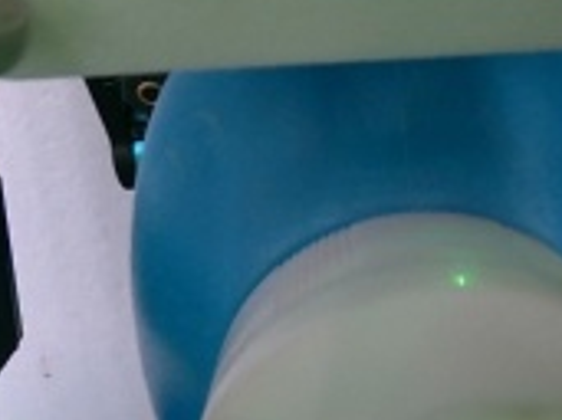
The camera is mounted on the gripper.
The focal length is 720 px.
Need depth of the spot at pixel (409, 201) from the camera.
It's roughly 7.9 centimetres from the lens.
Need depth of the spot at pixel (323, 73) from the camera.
It's roughly 8.1 centimetres from the lens.
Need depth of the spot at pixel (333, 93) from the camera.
It's roughly 8.1 centimetres from the lens.
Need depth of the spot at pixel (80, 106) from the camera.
It's roughly 28.0 centimetres from the lens.
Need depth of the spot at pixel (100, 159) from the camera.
It's roughly 28.6 centimetres from the lens.
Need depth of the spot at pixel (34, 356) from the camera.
It's roughly 31.0 centimetres from the lens.
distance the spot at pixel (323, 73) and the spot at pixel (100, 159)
Estimated: 21.8 centimetres.
